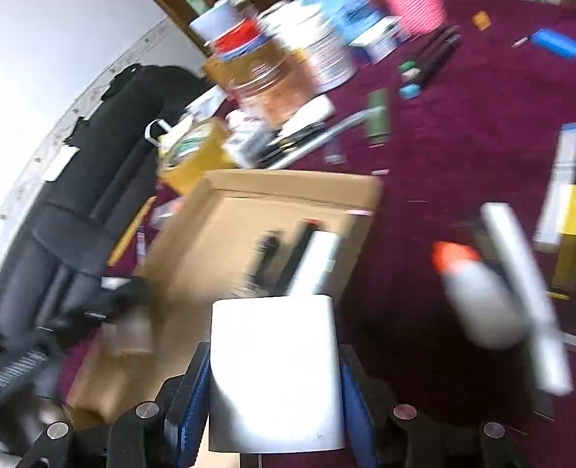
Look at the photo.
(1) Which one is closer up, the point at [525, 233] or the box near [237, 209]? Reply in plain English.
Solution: For the point at [525, 233] versus the box near [237, 209], closer to the camera is the point at [525, 233].
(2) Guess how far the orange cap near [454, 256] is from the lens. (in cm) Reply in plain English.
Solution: From the look of it, the orange cap near [454, 256] is 16.9 cm from the camera.
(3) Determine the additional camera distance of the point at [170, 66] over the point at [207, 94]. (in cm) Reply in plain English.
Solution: The difference in camera distance, the point at [170, 66] minus the point at [207, 94], is 24.6 cm.
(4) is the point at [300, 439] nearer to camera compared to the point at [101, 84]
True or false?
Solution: True
